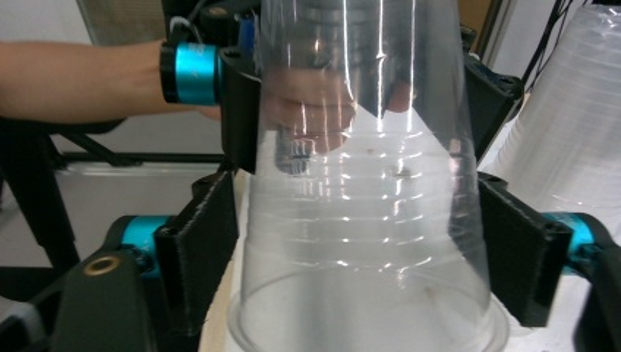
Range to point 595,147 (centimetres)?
13.7cm
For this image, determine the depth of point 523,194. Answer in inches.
6.3in
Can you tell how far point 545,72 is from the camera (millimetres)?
151mm
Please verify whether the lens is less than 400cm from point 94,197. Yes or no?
yes
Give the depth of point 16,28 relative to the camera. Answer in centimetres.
184.7cm
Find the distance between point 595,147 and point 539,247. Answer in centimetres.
10.9cm
